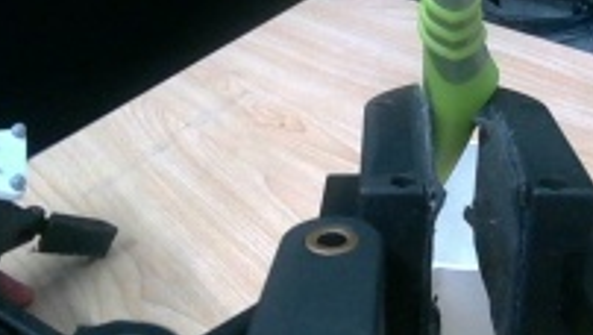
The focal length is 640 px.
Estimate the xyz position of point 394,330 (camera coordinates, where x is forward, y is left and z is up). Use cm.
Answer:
(8.2, -1.3, -2.1)

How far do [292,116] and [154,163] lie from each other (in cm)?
10.8

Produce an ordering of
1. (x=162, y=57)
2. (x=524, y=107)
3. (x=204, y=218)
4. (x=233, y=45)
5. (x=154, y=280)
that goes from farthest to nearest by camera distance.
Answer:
1. (x=162, y=57)
2. (x=233, y=45)
3. (x=204, y=218)
4. (x=154, y=280)
5. (x=524, y=107)

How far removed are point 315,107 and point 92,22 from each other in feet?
2.307

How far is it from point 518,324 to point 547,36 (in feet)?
5.280

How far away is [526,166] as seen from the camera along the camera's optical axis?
0.079 meters

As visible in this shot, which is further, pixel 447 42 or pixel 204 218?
pixel 204 218

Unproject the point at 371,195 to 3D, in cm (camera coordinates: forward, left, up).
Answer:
(7.7, -0.9, -0.3)

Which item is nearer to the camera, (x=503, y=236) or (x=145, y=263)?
(x=503, y=236)

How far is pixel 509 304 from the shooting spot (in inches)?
3.18

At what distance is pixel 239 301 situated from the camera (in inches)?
14.80

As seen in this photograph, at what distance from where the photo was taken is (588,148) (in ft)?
1.300

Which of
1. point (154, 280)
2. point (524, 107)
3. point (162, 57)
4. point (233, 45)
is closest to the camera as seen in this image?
point (524, 107)

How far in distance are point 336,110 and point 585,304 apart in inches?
16.58

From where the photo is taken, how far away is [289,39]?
1.939 feet

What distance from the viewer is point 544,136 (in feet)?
0.280

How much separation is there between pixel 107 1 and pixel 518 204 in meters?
1.098

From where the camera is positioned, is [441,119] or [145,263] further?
[145,263]

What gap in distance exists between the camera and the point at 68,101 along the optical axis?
43.14 inches

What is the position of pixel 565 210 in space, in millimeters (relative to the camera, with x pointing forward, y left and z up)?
(73, -32, -5)

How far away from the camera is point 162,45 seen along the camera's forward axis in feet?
3.892

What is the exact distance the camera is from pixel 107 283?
0.411m

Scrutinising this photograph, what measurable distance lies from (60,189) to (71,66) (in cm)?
63.9
